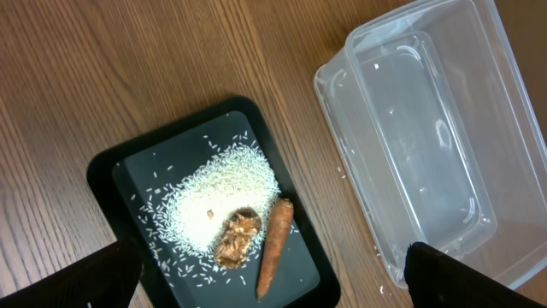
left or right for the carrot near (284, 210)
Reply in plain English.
Horizontally, the carrot near (284, 210) is offset from the gripper to the right.
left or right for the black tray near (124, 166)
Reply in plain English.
Horizontally, the black tray near (124, 166) is offset from the gripper to the left.
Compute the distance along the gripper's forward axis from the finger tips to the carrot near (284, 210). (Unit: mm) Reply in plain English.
Counting only the direction the gripper points, the carrot near (284, 210) is ahead of the jaw tips by 193mm.
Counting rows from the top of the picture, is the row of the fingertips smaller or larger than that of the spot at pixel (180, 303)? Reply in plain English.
The row number is smaller for the fingertips.
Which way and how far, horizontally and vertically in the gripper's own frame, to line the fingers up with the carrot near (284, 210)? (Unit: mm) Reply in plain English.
The sideways and vertical offset from the gripper's axis to the carrot near (284, 210) is 11mm right and 128mm down.
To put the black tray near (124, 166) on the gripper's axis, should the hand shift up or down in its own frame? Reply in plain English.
In the gripper frame, the vertical direction toward the black tray near (124, 166) is down.
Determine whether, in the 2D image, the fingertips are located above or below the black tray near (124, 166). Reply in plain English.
In the 2D image, the fingertips are below the black tray near (124, 166).
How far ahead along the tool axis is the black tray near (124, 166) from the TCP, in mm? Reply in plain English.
The remaining forward travel before the fingers are even with the black tray near (124, 166) is 201mm.
